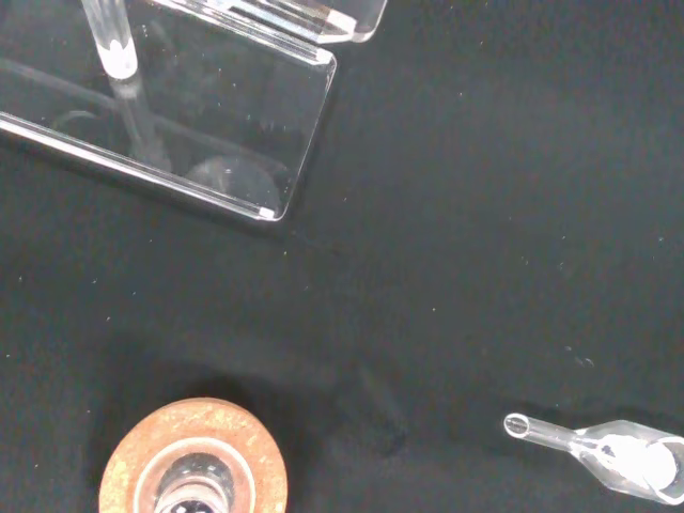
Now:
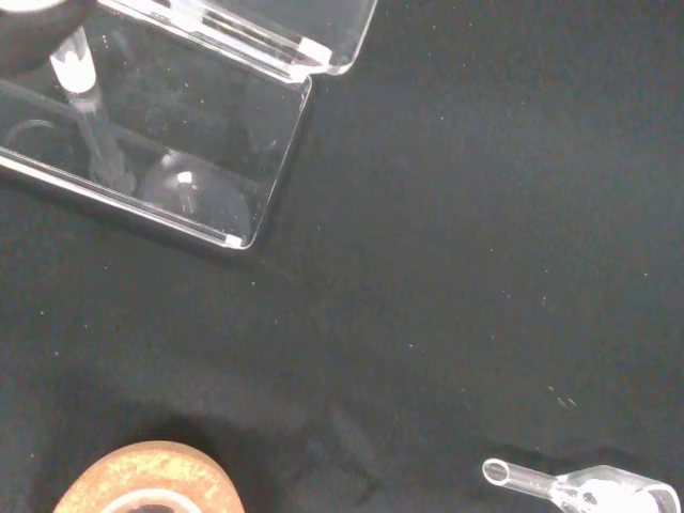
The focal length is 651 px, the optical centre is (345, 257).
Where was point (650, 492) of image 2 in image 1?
[665, 444]
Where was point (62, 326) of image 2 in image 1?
[112, 293]
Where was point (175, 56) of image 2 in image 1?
[208, 42]
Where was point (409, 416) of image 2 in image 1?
[434, 375]
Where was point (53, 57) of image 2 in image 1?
[100, 44]
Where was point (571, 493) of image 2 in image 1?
[589, 445]
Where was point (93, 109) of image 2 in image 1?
[134, 95]
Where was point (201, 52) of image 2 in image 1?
[232, 39]
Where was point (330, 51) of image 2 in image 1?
[355, 21]
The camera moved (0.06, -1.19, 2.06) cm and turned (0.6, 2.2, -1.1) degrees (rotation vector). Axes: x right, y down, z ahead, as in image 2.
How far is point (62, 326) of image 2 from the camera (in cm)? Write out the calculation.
Same point in image 1: (112, 293)
Lens distortion: small
With the camera's turn undone = (112, 293) rotated by (-0.6, -2.2, 1.1) degrees = (83, 296)
Disparity in y = 296 - 326 = -30 px
Pixels from centre = 296 - 257 = 39 px
Depth = (focal length × move down - pixels from centre × move ahead) / disparity = (651 × (-1.19) - 39 × 2.06) / (-30) = (-774.69 - 80.34) / (-30) = -855.03 / (-30) = 28.5 cm
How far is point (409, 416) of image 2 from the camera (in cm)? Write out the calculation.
Same point in image 1: (434, 375)
Lens distortion: small
With the camera's turn undone = (434, 375) rotated by (-0.6, -2.2, 1.1) degrees = (406, 383)
Disparity in y = 383 - 416 = -33 px
Pixels from centre = 383 - 257 = 126 px
Depth = (focal length × move down - pixels from centre × move ahead) / disparity = (651 × (-1.19) - 126 × 2.06) / (-33) = (-774.69 - 259.56) / (-33) = -1034.25 / (-33) = 31.3 cm
